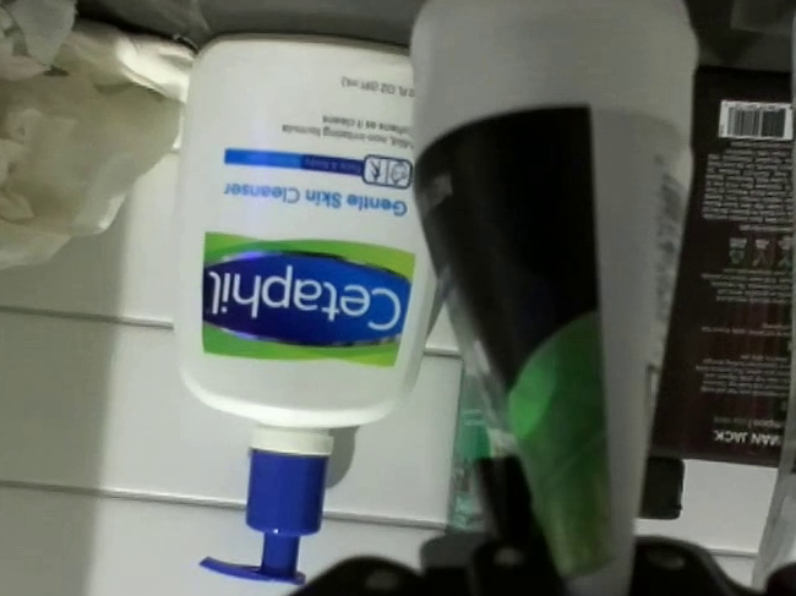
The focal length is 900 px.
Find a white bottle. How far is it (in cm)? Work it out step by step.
Location: (303, 279)
Edges: (304, 38), (304, 535)
Size in pixels = 535 - 38 = 497 px
Actual size ≈ 18.6 cm
Depth = focal length · actual size / size in pixels = 900 · 18.6 / 497 = 33.7 cm
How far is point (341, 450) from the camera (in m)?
0.383
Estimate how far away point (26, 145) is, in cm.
32.3
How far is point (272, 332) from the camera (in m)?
0.332
